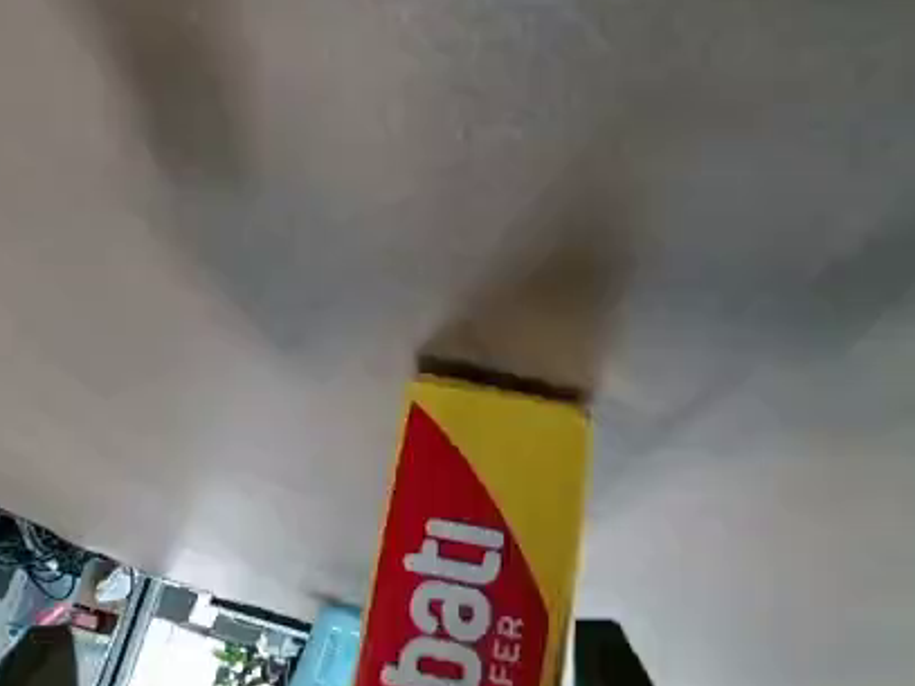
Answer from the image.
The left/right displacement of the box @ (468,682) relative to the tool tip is 2cm right.
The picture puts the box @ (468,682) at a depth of 14cm.
